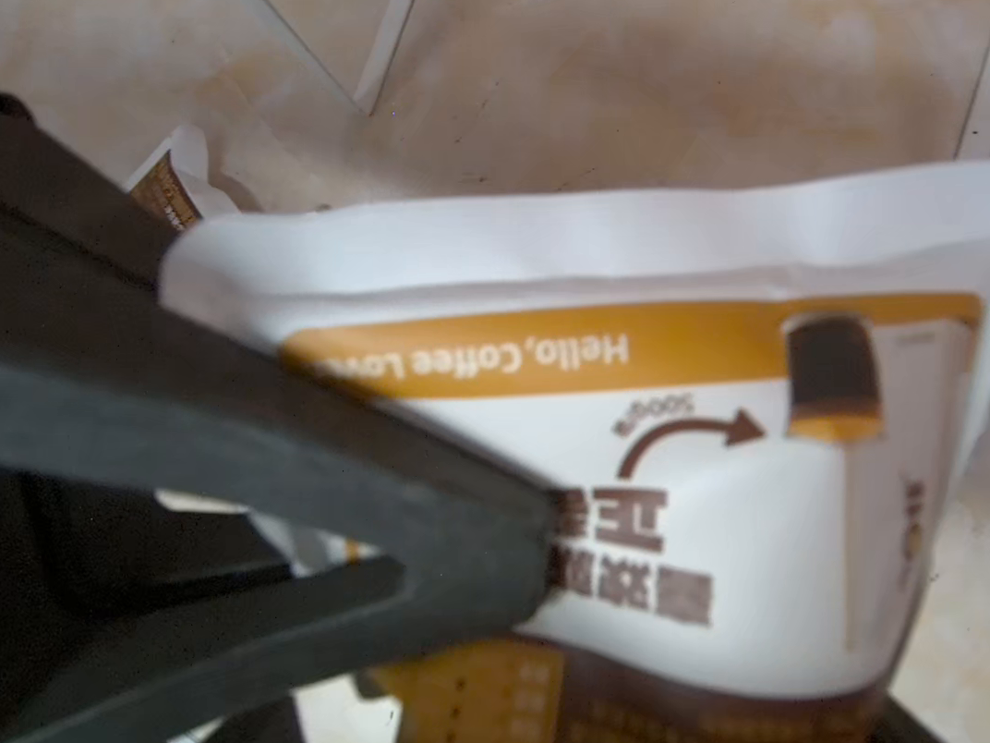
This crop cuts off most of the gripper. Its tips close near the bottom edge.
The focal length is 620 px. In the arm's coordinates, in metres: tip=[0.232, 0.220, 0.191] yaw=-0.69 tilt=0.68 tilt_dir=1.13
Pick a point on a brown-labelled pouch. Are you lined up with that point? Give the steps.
Brown-labelled pouch: pixel (720, 434)
Going straight down, the gripper lands at: (560, 739)
Offset right in the picture ≈ 0.024 m
Offset up in the picture ≈ 0.039 m
Picture right, in the arm's axes = (cos(yaw), sin(yaw)) = (cos(-0.69), sin(-0.69)) = (0.771, -0.637)
Picture up, in the arm's axes = (-sin(yaw), cos(yaw)) = (0.637, 0.771)
Move = offset right × picture right + offset up × picture up = 0.024 × (0.771, -0.637) + 0.039 × (0.637, 0.771) = (0.043, 0.015) m
Target = tip + move = (0.232, 0.220) + (0.043, 0.015) = (0.275, 0.235) m
Length of the move = √(0.043² + 0.015²) = 0.046 m
Lined up (within 0.02 m)? 0.046 ≥ 0.02, so no
